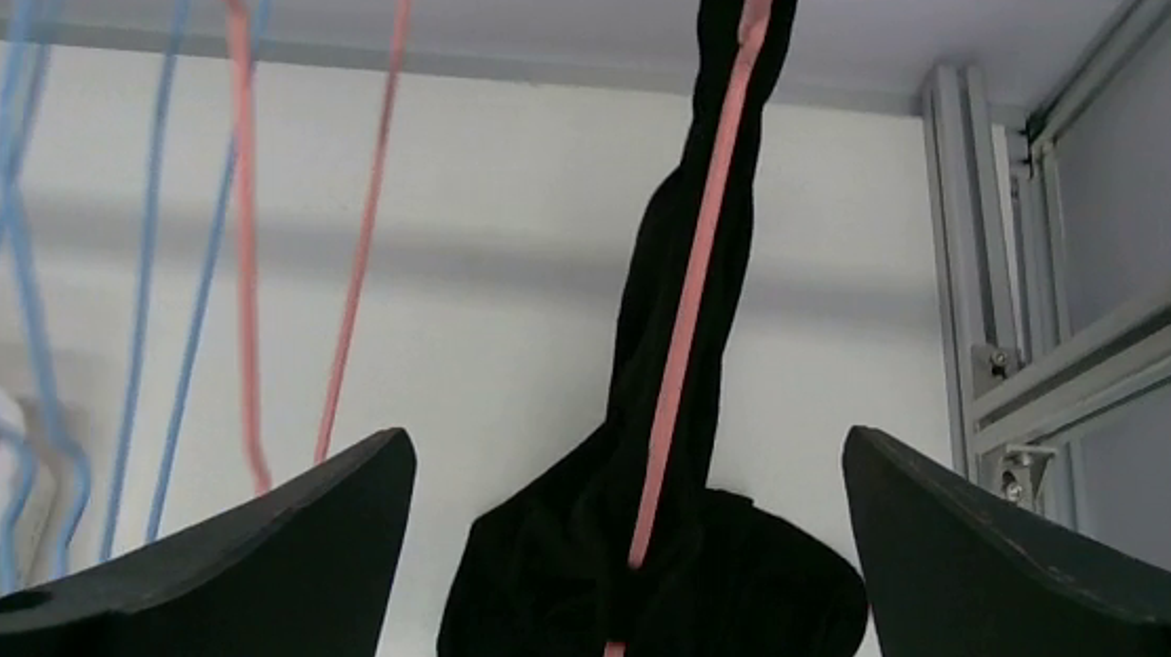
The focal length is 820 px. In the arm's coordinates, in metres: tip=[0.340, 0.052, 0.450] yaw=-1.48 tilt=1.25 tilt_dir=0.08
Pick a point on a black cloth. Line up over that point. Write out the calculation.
Black cloth: at (744, 613)
Spot straight below the gripper: (611, 610)
Offset right in the picture ~ 0.089 m
Offset up in the picture ~ -0.003 m
Picture right, in the arm's axes = (cos(yaw), sin(yaw)) = (cos(-1.48), sin(-1.48)) = (0.091, -0.996)
Picture up, in the arm's axes = (-sin(yaw), cos(yaw)) = (0.996, 0.091)
Move = offset right * picture right + offset up * picture up = 0.089 * (0.091, -0.996) + (-0.003) * (0.996, 0.091) = (0.005, -0.089) m
Goal = tip + move = (0.340, 0.052) + (0.005, -0.089) = (0.345, -0.037) m
Distance to move = sqrt(0.005**2 + (-0.089)**2) = 0.089 m
Lined up already (within 0.02 m)? 0.089 >= 0.02, so no
